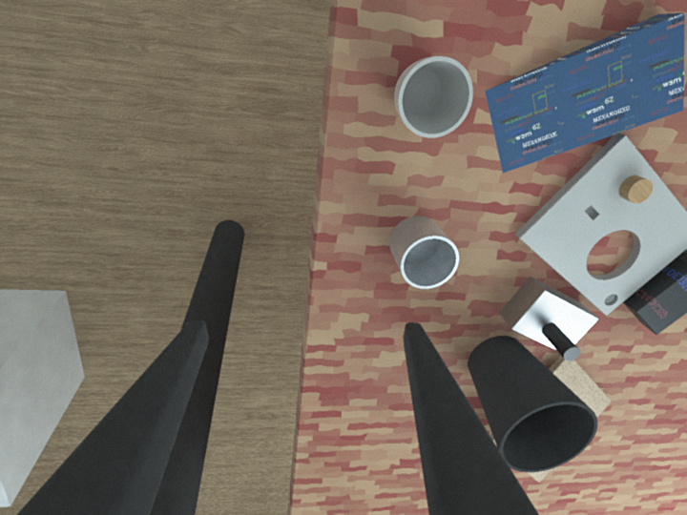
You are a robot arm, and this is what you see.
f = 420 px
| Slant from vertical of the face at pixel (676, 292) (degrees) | 90 |
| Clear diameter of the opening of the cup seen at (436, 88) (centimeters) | 4.5 |
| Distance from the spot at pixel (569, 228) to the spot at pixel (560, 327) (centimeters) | 9.8 |
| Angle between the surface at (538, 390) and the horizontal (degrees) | 83 |
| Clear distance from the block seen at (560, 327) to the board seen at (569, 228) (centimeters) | 0.7 |
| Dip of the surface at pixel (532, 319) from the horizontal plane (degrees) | 0 |
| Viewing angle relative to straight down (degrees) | 29 |
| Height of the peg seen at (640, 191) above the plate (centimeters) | 1.1 |
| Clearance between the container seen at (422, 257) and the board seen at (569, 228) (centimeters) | 6.9 |
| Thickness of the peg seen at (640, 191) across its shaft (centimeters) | 2.1 |
